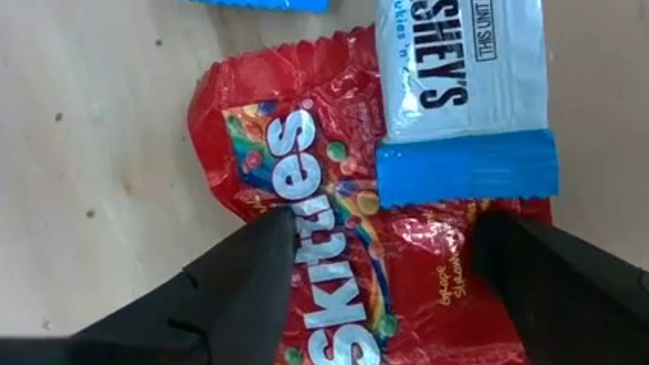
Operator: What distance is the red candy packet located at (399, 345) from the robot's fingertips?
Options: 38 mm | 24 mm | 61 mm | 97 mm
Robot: 24 mm
